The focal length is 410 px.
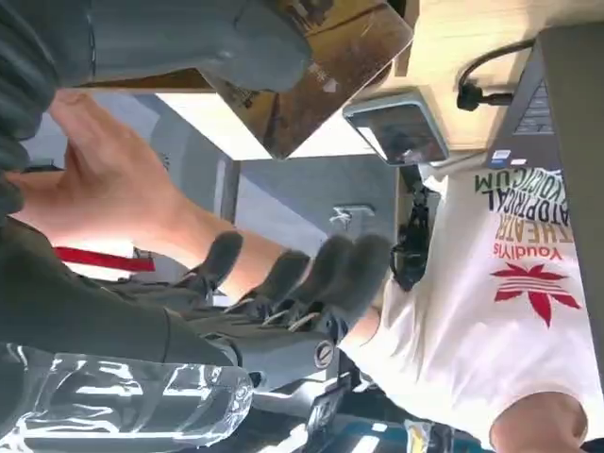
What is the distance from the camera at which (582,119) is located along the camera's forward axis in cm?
24.0

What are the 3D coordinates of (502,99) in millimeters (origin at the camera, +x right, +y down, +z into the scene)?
(182, -116, 371)

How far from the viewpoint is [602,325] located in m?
0.178

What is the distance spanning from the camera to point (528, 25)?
11.52 inches

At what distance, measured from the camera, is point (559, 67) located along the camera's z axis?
266 millimetres

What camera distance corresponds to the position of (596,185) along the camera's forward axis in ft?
0.706

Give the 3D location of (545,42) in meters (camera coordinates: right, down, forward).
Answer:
(0.169, -0.128, 0.282)

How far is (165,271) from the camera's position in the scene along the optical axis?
1.215 m

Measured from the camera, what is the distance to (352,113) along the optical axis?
41.5 cm

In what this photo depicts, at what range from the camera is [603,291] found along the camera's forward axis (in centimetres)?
18.5

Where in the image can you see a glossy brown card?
[333,53]
